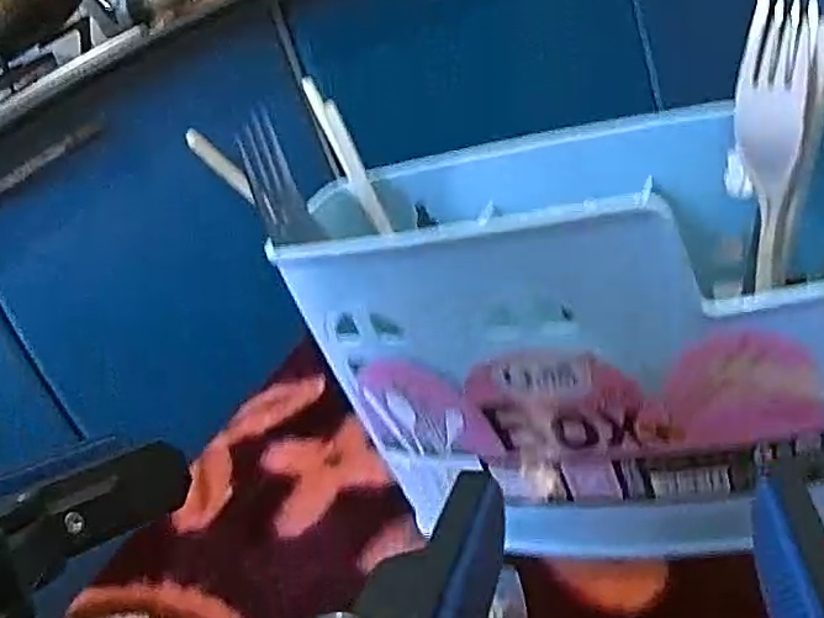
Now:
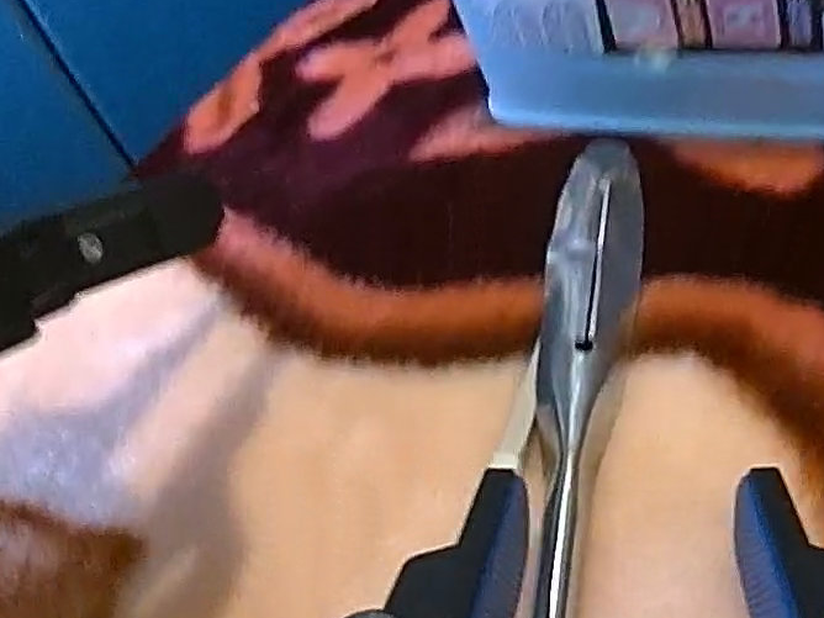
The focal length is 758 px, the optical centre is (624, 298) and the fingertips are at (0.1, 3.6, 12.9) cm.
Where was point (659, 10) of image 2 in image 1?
[529, 476]
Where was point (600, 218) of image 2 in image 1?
out of view
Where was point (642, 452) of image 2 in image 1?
out of view
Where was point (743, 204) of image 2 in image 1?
out of view
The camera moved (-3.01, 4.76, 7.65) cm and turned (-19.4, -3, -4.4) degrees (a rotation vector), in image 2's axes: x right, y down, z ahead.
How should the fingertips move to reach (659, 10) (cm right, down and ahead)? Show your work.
Same point in image 1: (529, 476)
Lens distortion: too large to triangulate
Depth ≈ 19.3 cm
Right of the camera ≈ 0.9 cm
Down from the camera ≈ -7.7 cm
Offset = (right, down, depth) - fingertips = (0.9, -7.7, 19.3) - (0.1, 3.6, 12.9) = (0.8, -11.3, 6.4) cm
Between the fingers? no
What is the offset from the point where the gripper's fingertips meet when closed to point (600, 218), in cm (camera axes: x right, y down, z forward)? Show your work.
Same point in image 1: out of view, so can't triangulate
Depth ≈ 18.6 cm
Right of the camera = (x - centre x) · depth / focal length = (600 - 624) · 18.6 / 758 = -0.6 cm
Down from the camera = (y - centre y) · depth / focal length = (218 - 298) · 18.6 / 758 = -2.0 cm
Offset = (right, down, depth) - fingertips = (-0.6, -2.0, 18.6) - (0.1, 3.6, 12.9) = (-0.7, -5.6, 5.7) cm
Between the fingers? no
